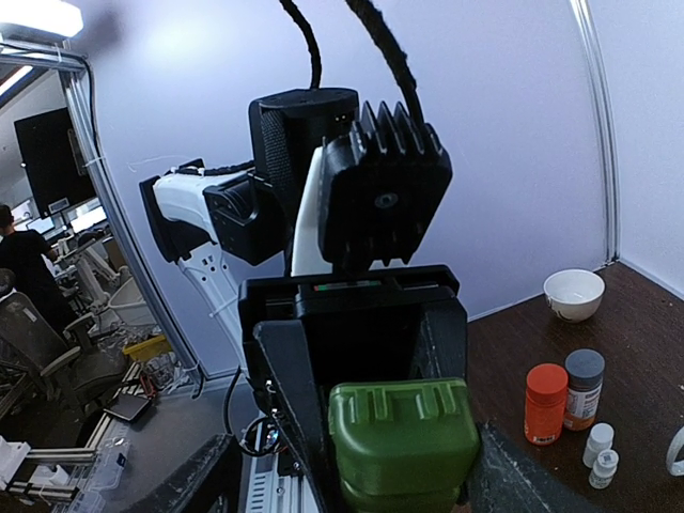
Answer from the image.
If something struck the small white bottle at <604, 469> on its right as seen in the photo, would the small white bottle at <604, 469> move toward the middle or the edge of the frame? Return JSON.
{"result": "the middle"}
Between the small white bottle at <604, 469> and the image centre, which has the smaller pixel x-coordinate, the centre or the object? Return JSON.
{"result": "the centre"}
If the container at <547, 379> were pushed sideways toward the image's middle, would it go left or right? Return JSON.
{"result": "left"}
